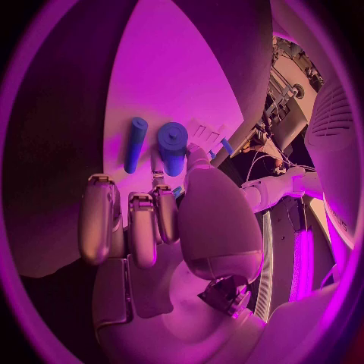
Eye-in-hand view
Judging from the image, the blue cylinder at <135, 145> is about 1.9 inches long.
